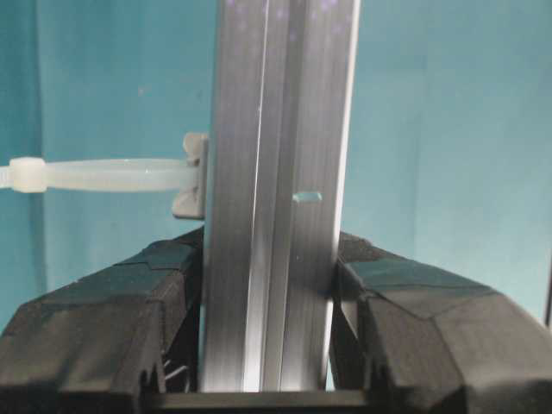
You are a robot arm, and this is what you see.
the point at <119, 248> z distance from camera (inches): 19.5
the point at <297, 304> distance to camera (inches): 4.6
range the point at <467, 94> to the point at <366, 85> (inches): 3.6
which nearer the point at <366, 85> or the point at <300, 203>: point at <300, 203>
more distant of the point at <264, 105> / the point at <406, 239>: point at <406, 239>
spatial distance the point at <297, 304> to the point at <300, 203> (inches): 0.8
the point at <467, 94> depth from viewpoint (inches): 19.2
3D distance between the point at <406, 239> and the point at <119, 248> (inches): 10.3
